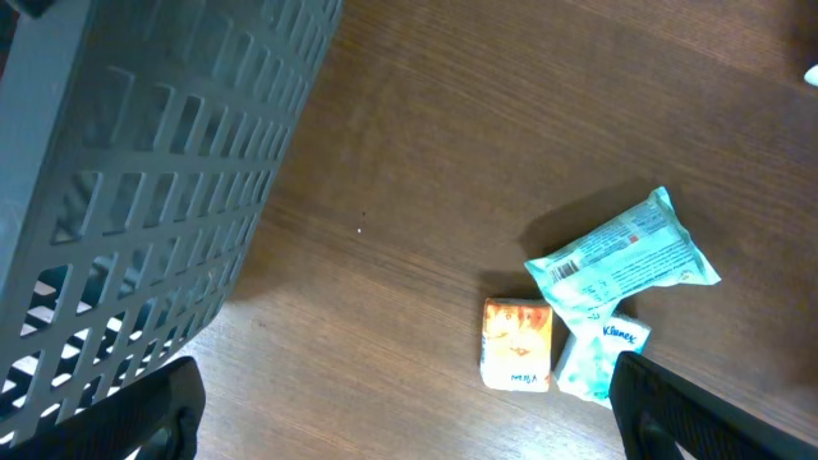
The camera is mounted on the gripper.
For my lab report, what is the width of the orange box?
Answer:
5.6 centimeters
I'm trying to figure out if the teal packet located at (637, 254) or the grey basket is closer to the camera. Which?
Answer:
the grey basket
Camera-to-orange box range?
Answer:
34.7 centimeters
